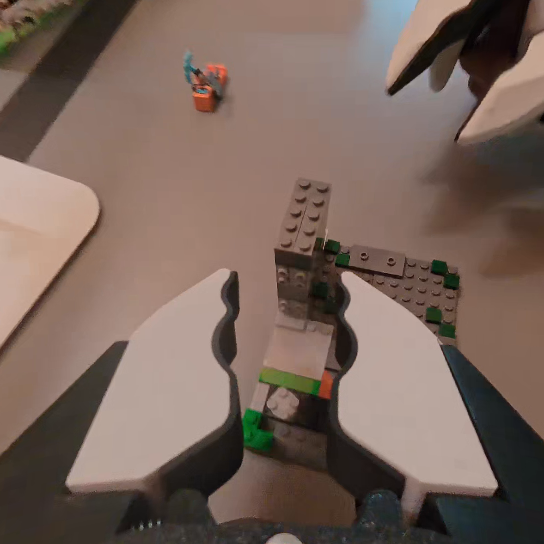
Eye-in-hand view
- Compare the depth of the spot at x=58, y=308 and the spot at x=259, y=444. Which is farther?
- the spot at x=58, y=308
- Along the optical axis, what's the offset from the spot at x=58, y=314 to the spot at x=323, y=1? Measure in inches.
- 6.1 inches
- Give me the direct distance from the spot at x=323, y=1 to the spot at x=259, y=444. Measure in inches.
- 15.7 inches
